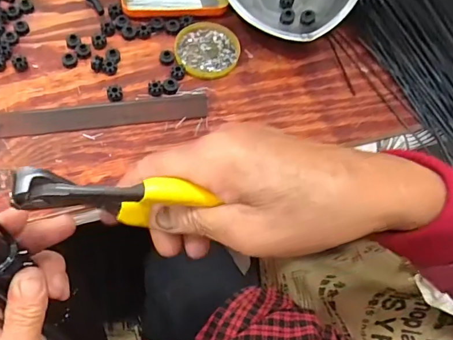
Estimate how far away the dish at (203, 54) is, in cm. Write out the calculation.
Opposite edges: (174, 50), (241, 50)
Physical span ≈ 8.7 cm
Span in pixels = 241 − 174 = 67 px
Focal length ≈ 420 px
Distance from the camera = focal length × physical span / span in pixels = 420 × 8.7 / 67 = 54.5 cm
